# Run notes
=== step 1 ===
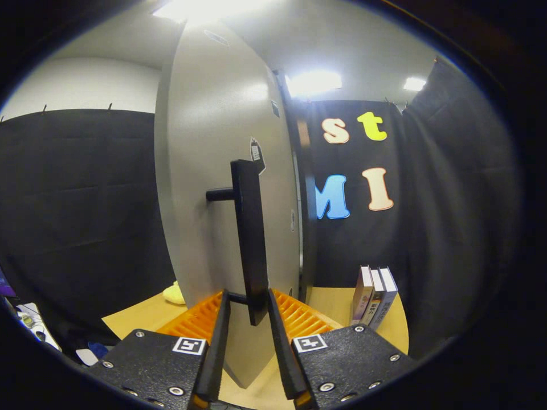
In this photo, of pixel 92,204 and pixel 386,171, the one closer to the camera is pixel 92,204.
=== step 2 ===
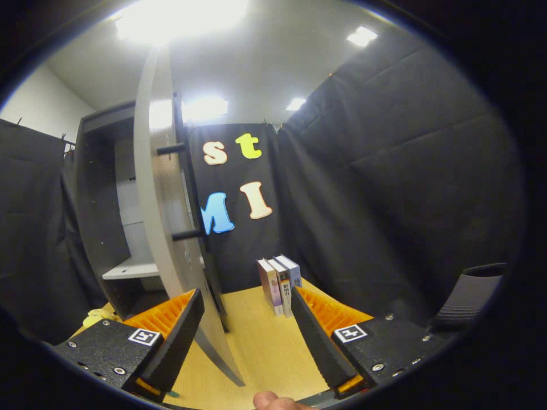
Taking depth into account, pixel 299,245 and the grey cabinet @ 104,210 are 120.7 cm apart.
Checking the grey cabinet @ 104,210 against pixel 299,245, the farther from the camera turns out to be pixel 299,245.
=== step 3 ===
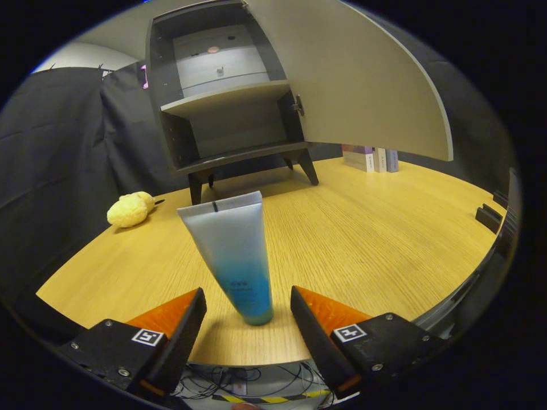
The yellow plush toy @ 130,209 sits 39.1 cm from the camera.
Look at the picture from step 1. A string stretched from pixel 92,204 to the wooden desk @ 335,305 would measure 140.0 cm.
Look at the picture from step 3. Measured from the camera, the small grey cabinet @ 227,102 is 44.0 cm away.
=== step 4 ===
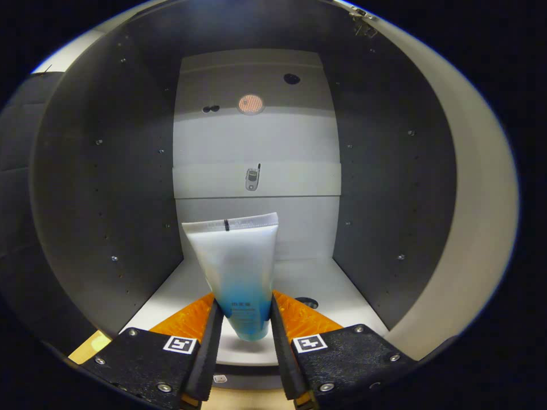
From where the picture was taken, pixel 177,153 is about 32.7 cm away.
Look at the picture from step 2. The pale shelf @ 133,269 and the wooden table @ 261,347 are 48.2 cm apart.
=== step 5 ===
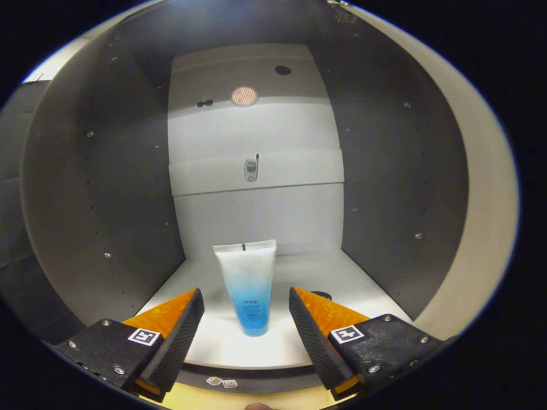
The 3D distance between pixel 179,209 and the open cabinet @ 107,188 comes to 18.0 cm.
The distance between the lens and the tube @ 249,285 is 14.3 cm.
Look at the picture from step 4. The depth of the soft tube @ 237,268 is 9.3 cm.
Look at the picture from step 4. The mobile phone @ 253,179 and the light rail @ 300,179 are 9.0 cm apart.
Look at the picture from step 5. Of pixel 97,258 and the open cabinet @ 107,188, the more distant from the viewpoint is the open cabinet @ 107,188.
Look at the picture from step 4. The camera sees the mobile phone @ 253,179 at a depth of 34.4 cm.
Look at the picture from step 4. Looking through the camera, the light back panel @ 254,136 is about 33.6 cm away.
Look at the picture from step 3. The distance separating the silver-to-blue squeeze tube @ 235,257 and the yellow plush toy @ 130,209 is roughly 46.6 cm.
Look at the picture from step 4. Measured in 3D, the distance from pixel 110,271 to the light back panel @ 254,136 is 34.7 cm.
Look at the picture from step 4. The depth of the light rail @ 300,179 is 35.2 cm.
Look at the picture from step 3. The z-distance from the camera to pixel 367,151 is 52.8 cm.
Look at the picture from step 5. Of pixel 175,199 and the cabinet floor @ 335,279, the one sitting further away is pixel 175,199.
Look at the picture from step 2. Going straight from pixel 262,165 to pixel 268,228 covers 57.5 cm.
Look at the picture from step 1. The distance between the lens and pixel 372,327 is 39.7 cm.
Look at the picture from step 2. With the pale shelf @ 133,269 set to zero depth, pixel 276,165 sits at 109.9 cm.
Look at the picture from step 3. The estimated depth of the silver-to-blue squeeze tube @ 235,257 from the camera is 9.3 cm.
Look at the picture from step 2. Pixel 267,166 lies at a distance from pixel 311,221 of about 63.6 cm.
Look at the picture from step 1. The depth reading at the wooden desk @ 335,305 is 62.9 cm.
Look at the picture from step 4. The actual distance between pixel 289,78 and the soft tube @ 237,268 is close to 43.6 cm.
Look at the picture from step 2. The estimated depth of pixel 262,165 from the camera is 147.9 cm.
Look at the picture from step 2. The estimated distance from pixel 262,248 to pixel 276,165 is 77.3 cm.
